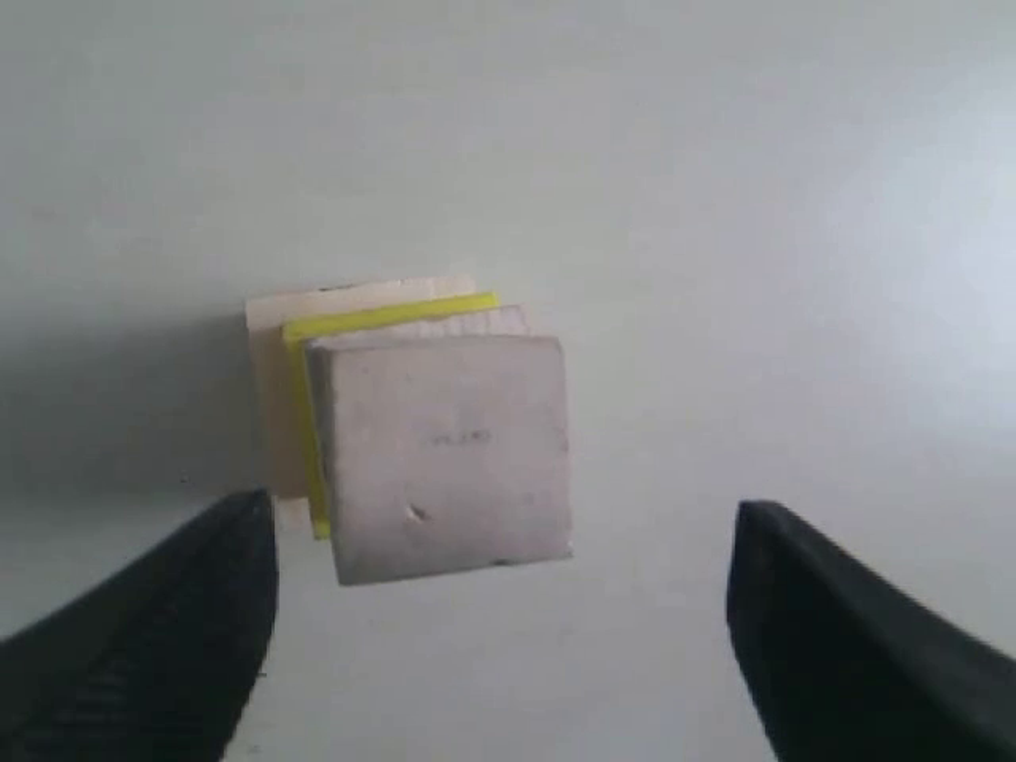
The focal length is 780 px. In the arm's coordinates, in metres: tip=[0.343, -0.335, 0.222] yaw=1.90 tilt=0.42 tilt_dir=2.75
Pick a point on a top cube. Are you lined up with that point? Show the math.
Top cube: pixel (445, 457)
Where the gripper would land: (495, 532)
Gap right in the image ≈ -0.008 m
Gap up in the image ≈ 0.013 m
Image right, in the arm's axes = (cos(yaw), sin(yaw)) = (cos(1.90), sin(1.90)) = (-0.323, 0.946)
Image up, in the arm's axes = (-sin(yaw), cos(yaw)) = (-0.946, -0.323)
Move = gap right × image right + gap up × image up = -0.008 × (-0.323, 0.946) + 0.013 × (-0.946, -0.323) = (-0.010, -0.012) m
New position = tip + move = (0.343, -0.335) + (-0.010, -0.012) = (0.333, -0.347) m
Distance to move = √((-0.010)² + (-0.012)²) = 0.016 m
Lined up (within 0.02 m)? 0.016 < 0.02, so yes
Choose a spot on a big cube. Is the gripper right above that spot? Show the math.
Big cube: pixel (275, 397)
Where the gripper would land: (495, 532)
Gap right in the image ≈ -0.034 m
Gap up in the image ≈ 0.008 m
Image right, in the arm's axes = (cos(yaw), sin(yaw)) = (cos(1.90), sin(1.90)) = (-0.323, 0.946)
Image up, in the arm's axes = (-sin(yaw), cos(yaw)) = (-0.946, -0.323)
Move = gap right × image right + gap up × image up = -0.034 × (-0.323, 0.946) + 0.008 × (-0.946, -0.323) = (0.003, -0.035) m
New position = tip + move = (0.343, -0.335) + (0.003, -0.035) = (0.346, -0.370) m
Distance to move = √(0.003² + (-0.035)²) = 0.035 m
Lined up (within 0.02 m)? 0.035 ≥ 0.02, so no
